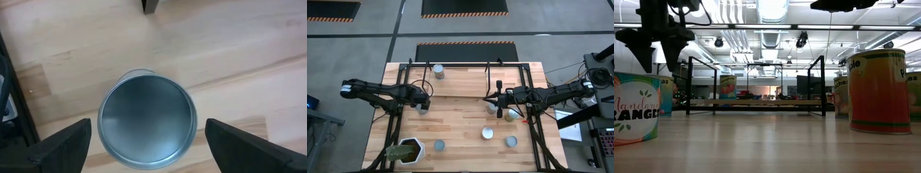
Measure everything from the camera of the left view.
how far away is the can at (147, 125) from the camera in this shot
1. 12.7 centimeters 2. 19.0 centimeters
1.
